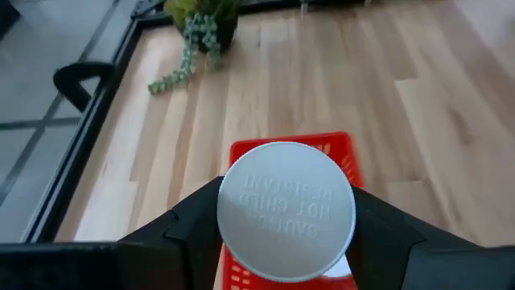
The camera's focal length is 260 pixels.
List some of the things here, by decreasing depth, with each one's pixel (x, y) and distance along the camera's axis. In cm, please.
- green potted plant: [208, 27], 36.8 cm
- red plastic basket: [338, 146], 24.4 cm

